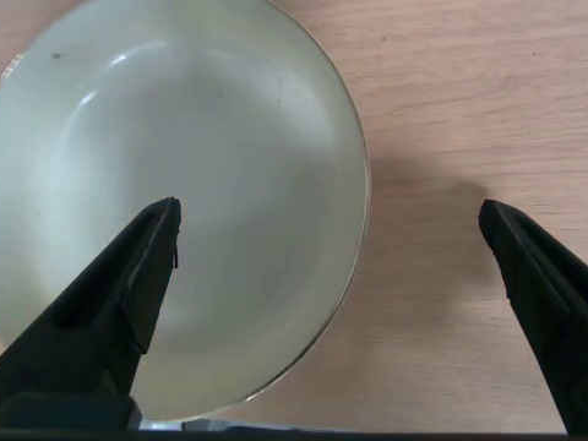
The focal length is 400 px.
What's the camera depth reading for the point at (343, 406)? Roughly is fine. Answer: about 15 cm
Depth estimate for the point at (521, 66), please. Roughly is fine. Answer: about 14 cm
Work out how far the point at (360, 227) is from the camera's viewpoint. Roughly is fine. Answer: about 14 cm
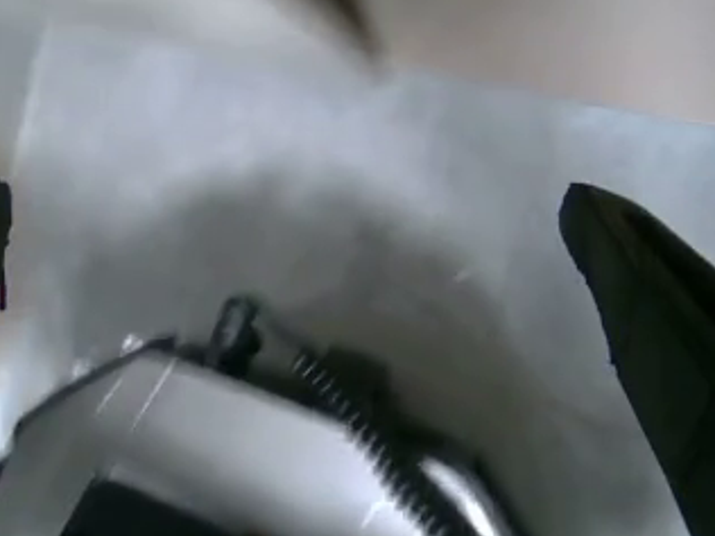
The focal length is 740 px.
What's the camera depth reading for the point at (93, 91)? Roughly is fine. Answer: about 78 cm
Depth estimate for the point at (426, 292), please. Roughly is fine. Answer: about 70 cm
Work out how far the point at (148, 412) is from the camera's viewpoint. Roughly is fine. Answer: about 51 cm
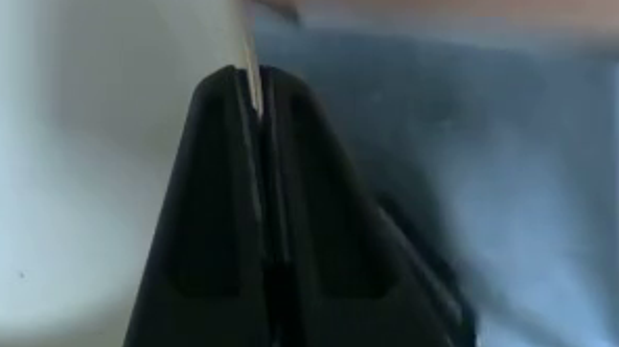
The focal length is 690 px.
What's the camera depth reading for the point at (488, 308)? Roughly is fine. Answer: about 98 cm
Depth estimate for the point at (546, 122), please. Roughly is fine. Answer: about 93 cm
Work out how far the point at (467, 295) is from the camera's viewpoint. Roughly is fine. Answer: about 98 cm
